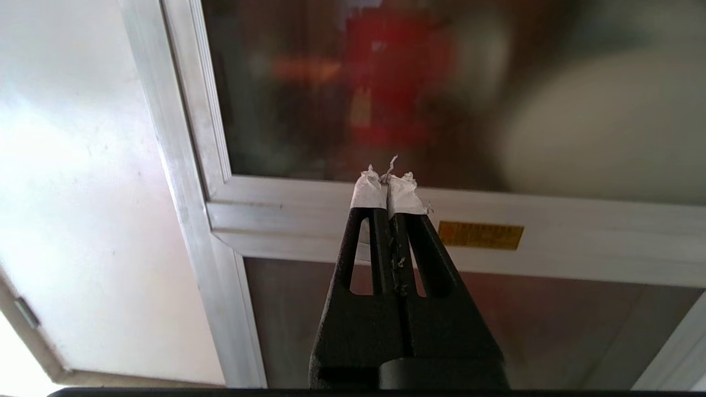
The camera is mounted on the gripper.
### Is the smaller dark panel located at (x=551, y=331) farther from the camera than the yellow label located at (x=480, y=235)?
yes

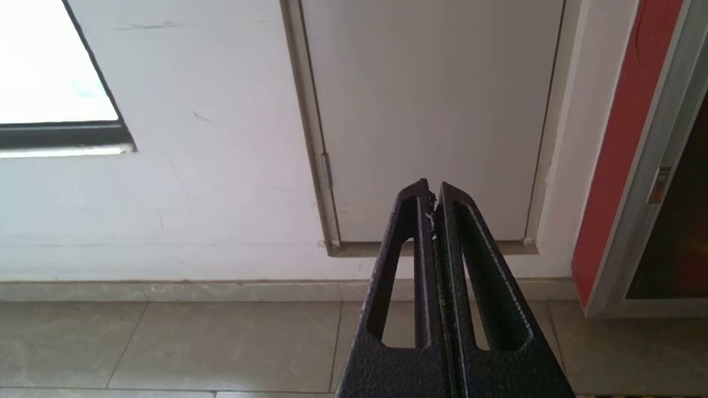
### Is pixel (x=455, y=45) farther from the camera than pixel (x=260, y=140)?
no

